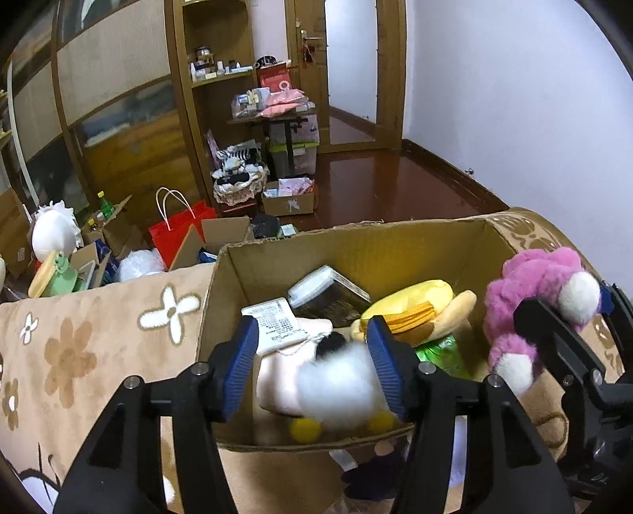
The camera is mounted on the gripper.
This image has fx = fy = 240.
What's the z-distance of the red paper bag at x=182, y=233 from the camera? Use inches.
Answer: 26.5 inches.
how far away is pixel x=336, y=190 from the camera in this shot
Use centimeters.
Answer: 139.4 centimeters.
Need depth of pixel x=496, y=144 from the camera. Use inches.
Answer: 38.8 inches.
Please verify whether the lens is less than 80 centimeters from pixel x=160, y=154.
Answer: No.
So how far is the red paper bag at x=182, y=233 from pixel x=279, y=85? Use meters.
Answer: 1.113 meters.
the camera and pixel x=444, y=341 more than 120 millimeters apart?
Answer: Yes.
